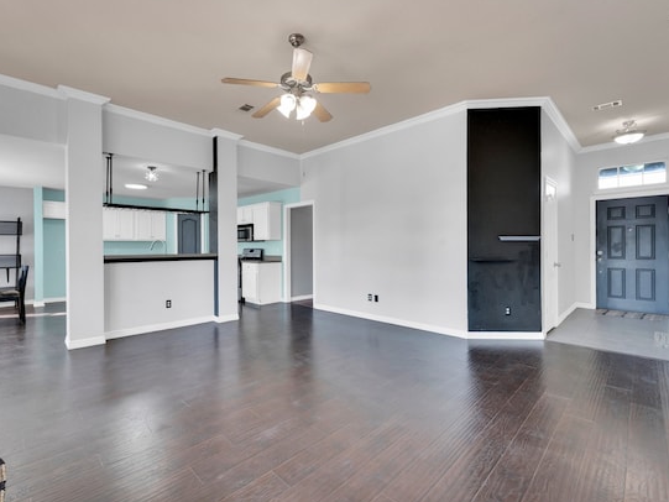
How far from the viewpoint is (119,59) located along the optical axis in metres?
2.98

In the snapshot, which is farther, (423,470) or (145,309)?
(145,309)

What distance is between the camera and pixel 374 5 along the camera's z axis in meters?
2.45

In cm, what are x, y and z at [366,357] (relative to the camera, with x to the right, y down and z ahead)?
(32, 111, 357)

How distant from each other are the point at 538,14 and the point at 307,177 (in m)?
4.25

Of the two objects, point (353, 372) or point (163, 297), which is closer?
point (353, 372)

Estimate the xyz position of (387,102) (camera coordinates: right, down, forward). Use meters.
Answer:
(0.62, -1.80, 4.10)

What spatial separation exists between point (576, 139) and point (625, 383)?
14.1 feet

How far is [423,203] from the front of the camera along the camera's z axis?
4.71m

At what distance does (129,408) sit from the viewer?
2348 mm

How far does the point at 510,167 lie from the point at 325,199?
2.88 meters

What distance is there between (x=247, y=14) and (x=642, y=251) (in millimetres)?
6806

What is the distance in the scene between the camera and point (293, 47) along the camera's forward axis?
2.90m

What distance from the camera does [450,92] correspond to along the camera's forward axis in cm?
391

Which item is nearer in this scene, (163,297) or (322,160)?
(163,297)

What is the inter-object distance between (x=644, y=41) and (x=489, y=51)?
48.6 inches

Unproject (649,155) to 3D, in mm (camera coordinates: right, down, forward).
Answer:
(5009, -1540, 5773)

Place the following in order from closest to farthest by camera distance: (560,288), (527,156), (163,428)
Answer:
(163,428)
(527,156)
(560,288)

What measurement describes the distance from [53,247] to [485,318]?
8.26 m

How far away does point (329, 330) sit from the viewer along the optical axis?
4629 mm

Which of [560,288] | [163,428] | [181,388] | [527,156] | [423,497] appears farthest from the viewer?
[560,288]

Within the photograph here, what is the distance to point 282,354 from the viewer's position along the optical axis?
3.63 metres

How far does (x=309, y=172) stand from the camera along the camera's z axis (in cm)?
628
